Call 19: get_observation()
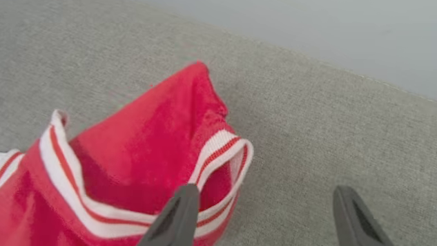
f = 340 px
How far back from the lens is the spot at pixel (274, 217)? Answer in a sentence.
In camera coordinates, the spot at pixel (274, 217) has a depth of 203 millimeters.
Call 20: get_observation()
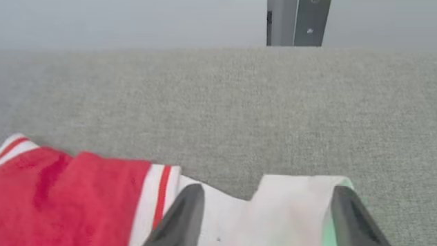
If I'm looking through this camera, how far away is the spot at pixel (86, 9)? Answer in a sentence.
The range from the camera to the spot at pixel (86, 9) is 415 millimeters.
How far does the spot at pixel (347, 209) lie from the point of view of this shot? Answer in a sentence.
The z-distance from the camera to the spot at pixel (347, 209) is 93 millimeters.
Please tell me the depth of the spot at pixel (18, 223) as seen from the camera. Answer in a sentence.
Along the camera's viewing axis, the spot at pixel (18, 223) is 176 millimeters out.
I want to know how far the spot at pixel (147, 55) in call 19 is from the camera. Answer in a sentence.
The spot at pixel (147, 55) in call 19 has a depth from the camera of 279 millimeters.
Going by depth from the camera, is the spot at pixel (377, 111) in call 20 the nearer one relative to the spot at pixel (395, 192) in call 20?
No.
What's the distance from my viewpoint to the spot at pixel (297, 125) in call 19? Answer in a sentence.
From the look of it, the spot at pixel (297, 125) in call 19 is 231 millimeters from the camera.
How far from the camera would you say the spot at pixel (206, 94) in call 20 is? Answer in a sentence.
The spot at pixel (206, 94) in call 20 appears at a camera distance of 233 millimeters.
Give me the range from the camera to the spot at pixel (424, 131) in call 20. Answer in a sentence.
Along the camera's viewing axis, the spot at pixel (424, 131) in call 20 is 205 millimeters out.
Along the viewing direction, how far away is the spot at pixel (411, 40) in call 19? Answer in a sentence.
The distance between the lens and the spot at pixel (411, 40) in call 19 is 349 millimeters.
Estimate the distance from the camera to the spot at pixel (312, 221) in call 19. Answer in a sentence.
The spot at pixel (312, 221) in call 19 lies at roughly 198 millimeters from the camera.
